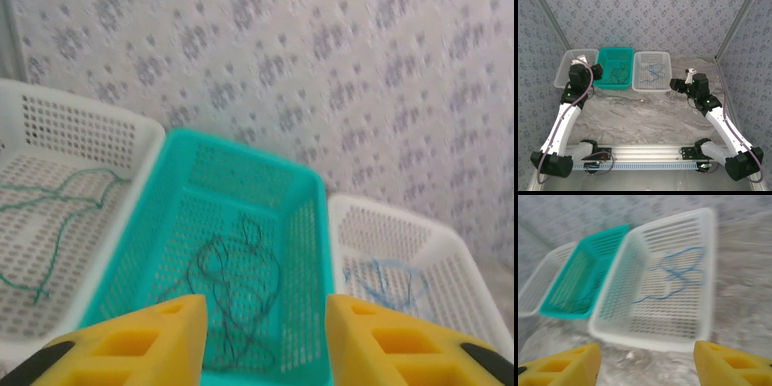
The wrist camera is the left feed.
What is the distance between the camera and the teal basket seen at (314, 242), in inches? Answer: 17.8 inches, roughly.
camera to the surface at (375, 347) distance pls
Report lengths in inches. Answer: It's about 2.5 inches away.
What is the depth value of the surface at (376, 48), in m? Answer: 0.434 metres, roughly.
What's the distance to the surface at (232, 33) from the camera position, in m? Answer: It's about 0.430 metres away.
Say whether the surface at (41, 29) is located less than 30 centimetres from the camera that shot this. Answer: No
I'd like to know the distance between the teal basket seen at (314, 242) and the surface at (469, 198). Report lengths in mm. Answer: Straight line: 382 millimetres.
